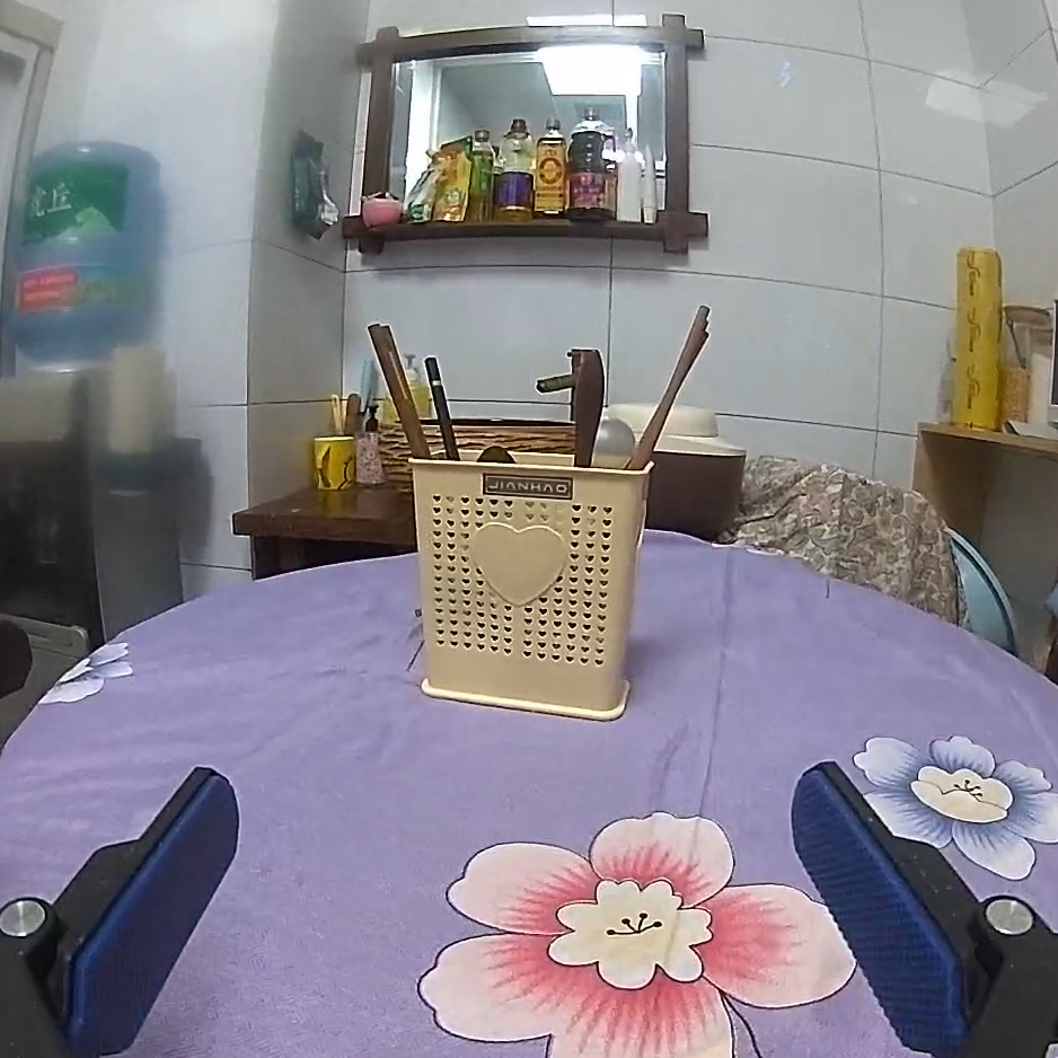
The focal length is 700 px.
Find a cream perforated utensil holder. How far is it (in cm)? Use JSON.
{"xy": [528, 554], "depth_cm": 40.5}
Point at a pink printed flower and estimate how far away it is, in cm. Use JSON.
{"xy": [623, 951], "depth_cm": 23.3}
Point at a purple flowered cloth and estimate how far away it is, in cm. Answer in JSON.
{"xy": [516, 1012], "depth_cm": 20.4}
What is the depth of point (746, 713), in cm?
42.7
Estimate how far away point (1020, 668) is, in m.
0.472
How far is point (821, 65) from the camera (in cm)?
113.0
